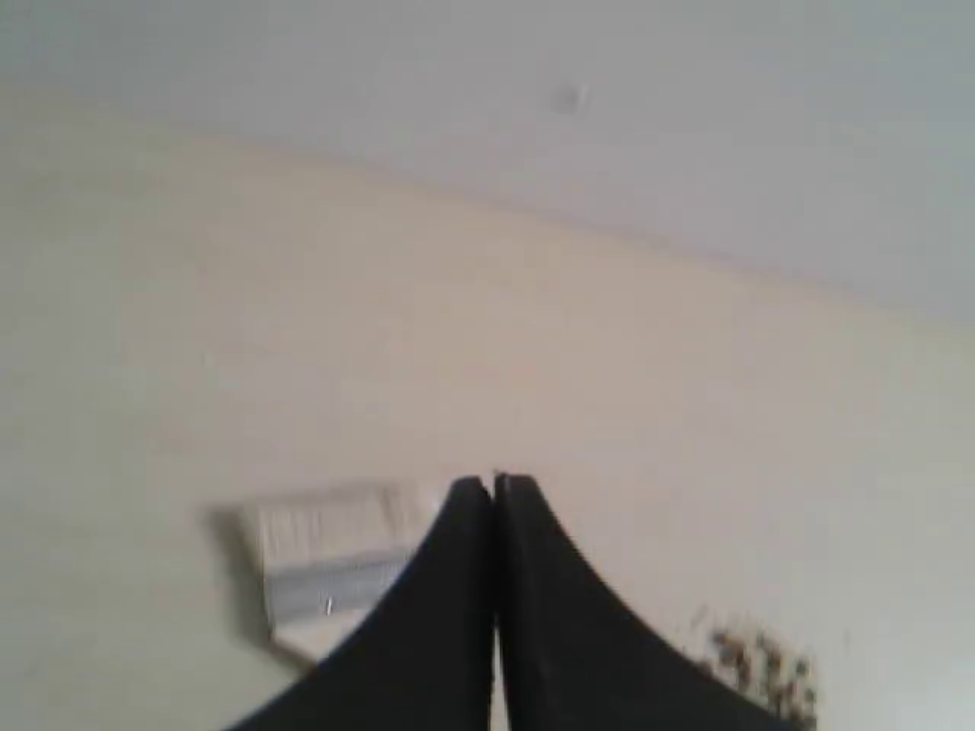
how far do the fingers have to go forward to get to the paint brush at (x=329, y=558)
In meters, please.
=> It's 0.215 meters.
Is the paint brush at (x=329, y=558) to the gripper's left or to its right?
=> Left, that's it.
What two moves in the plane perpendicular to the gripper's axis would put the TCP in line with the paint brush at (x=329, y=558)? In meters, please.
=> Move 0.080 meters to the left and 0.169 meters down.
